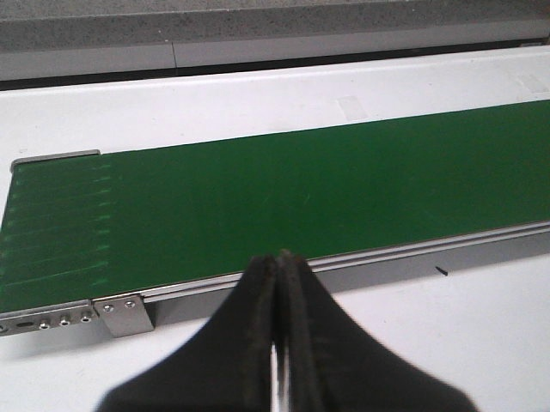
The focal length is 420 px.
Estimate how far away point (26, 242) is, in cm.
34.1
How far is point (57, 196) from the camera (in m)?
0.370
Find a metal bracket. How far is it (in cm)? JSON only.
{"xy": [125, 315], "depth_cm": 33.4}
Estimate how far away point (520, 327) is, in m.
0.383
